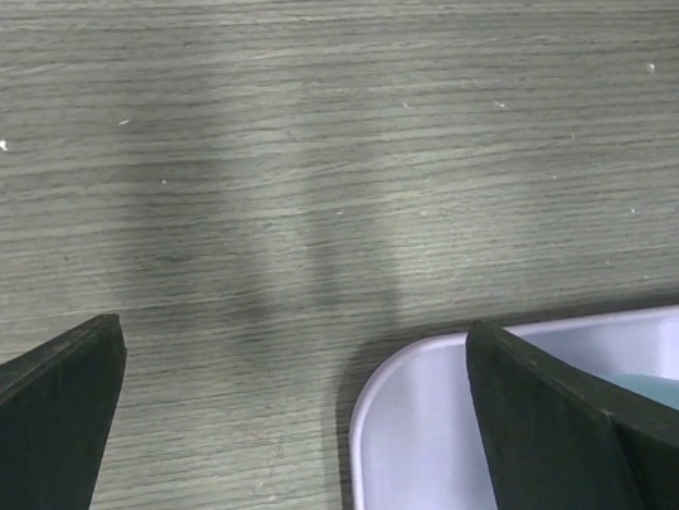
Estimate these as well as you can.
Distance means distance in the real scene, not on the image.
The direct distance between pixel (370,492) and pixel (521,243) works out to 103 millimetres.
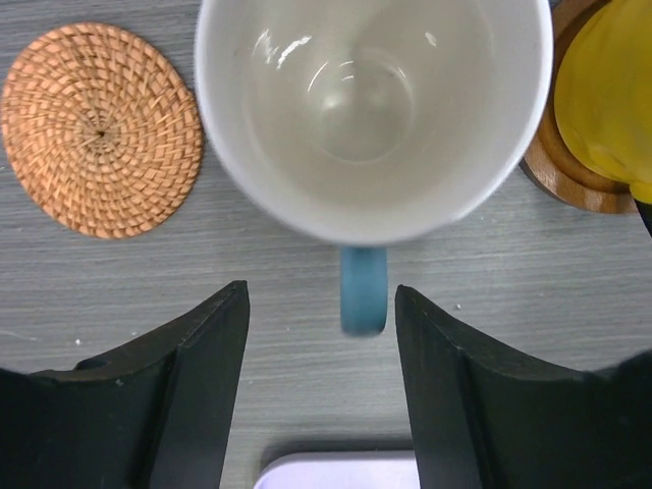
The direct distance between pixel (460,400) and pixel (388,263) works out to 139 millimetres.
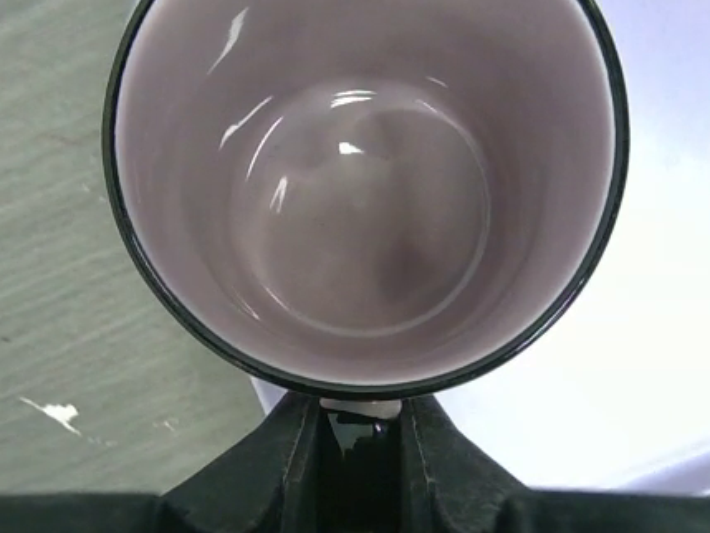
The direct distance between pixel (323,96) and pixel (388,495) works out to 88 millimetres.
